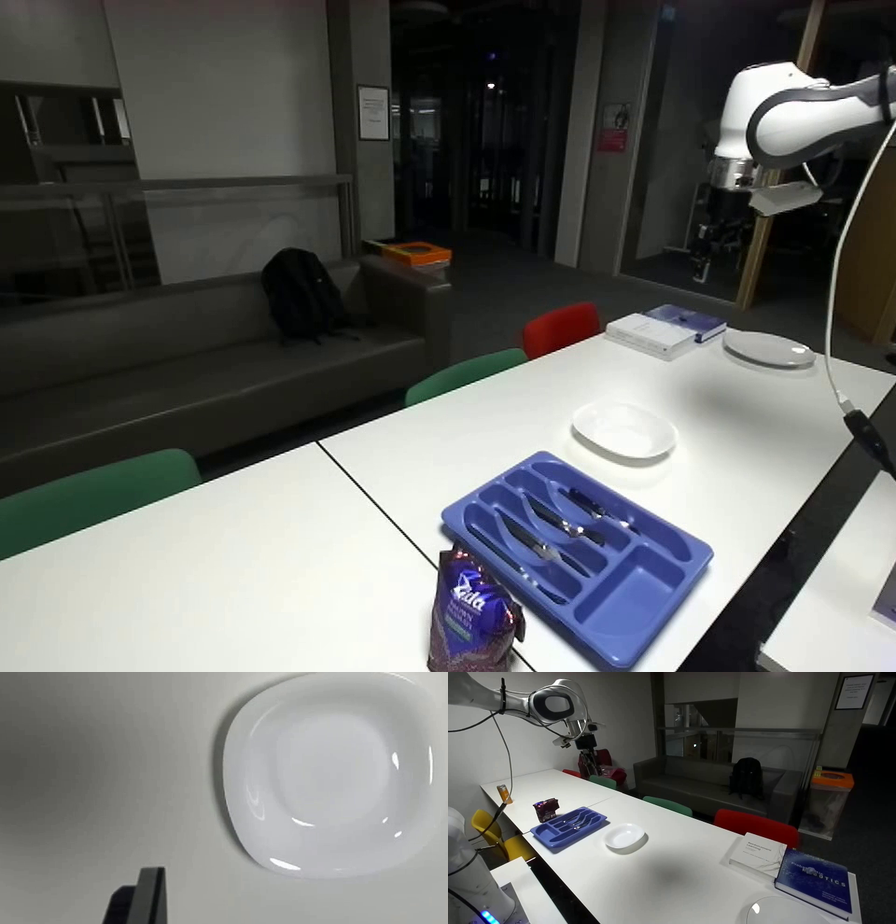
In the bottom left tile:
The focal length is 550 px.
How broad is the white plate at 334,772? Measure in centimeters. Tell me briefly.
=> roughly 21 centimetres
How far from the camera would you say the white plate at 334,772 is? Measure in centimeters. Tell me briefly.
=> About 56 centimetres from the camera.
